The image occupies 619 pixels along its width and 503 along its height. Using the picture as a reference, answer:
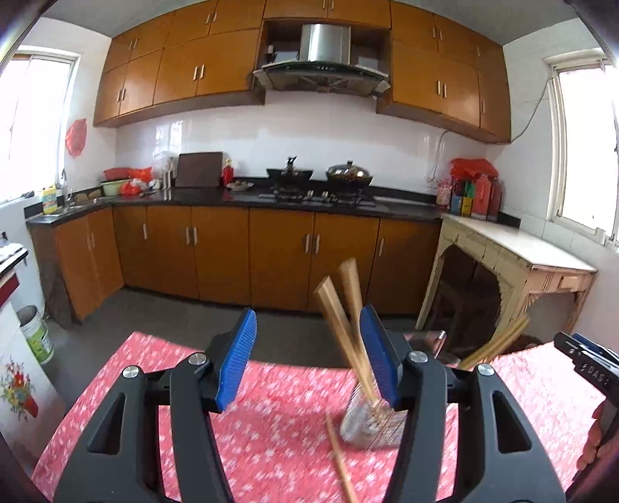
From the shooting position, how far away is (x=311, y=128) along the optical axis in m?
1.67

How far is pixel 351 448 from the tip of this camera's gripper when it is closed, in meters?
0.28

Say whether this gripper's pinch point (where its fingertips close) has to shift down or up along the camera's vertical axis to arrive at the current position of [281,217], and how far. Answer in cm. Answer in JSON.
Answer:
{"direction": "up", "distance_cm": 22.5}

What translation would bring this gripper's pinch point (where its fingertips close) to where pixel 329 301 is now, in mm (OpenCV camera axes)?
(20, 13, 96)

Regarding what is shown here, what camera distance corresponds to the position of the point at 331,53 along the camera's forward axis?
3.919 feet

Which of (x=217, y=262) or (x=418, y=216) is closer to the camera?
(x=418, y=216)

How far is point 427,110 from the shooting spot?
126.5 centimetres

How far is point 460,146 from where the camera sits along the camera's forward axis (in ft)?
5.41

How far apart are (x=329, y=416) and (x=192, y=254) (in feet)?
4.54

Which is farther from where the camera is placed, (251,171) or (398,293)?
(251,171)

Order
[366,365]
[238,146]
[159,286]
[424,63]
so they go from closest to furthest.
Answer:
1. [366,365]
2. [424,63]
3. [159,286]
4. [238,146]

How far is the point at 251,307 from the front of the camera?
5.124ft

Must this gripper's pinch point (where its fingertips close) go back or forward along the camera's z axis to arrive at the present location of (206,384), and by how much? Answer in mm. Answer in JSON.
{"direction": "back", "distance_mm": 63}

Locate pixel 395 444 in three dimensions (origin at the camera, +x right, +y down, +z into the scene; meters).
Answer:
(0.126, 0.281, 0.245)

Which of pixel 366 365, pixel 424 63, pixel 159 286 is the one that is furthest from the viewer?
pixel 159 286

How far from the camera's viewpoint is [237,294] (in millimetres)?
1522

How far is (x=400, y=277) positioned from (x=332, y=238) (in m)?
0.52

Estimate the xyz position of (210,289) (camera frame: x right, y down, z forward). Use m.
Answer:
(-0.669, 0.262, 1.518)

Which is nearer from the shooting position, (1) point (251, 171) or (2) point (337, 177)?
(2) point (337, 177)

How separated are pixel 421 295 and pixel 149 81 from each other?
102.78 inches

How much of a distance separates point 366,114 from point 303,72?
2.171 feet

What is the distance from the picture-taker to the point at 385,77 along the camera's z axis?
1.14 meters

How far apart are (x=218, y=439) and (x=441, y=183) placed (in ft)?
6.86

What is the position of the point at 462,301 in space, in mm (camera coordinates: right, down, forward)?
(773, 253, 1000)

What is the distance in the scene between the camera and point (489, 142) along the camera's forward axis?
5.003ft

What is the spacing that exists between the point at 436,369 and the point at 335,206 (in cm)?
131.4

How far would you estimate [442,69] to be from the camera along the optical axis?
1.12 metres
